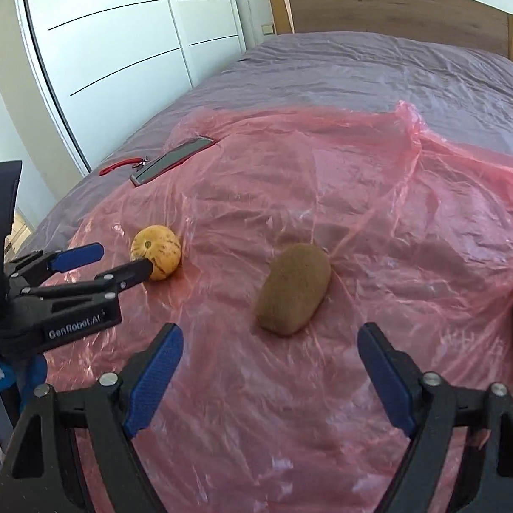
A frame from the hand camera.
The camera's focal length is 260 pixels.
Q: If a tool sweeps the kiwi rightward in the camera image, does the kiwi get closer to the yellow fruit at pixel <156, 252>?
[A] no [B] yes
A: A
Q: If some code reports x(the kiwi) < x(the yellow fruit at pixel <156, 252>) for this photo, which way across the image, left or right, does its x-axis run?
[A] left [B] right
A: A
